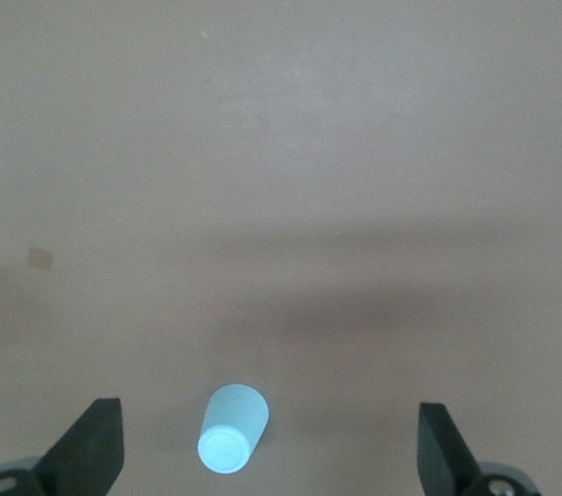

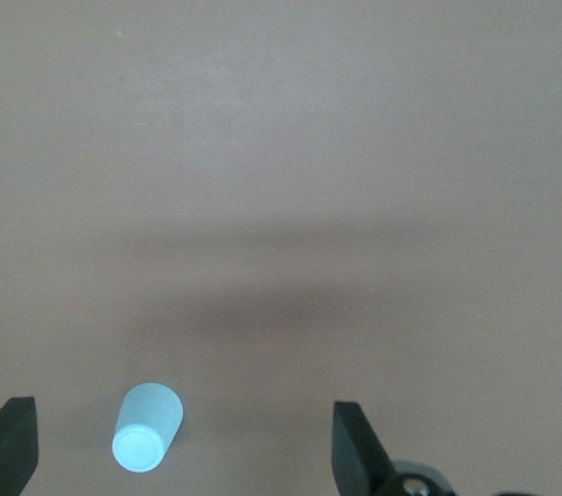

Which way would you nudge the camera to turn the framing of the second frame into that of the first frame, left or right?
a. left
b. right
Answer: a
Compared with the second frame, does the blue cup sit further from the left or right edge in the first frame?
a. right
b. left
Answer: b
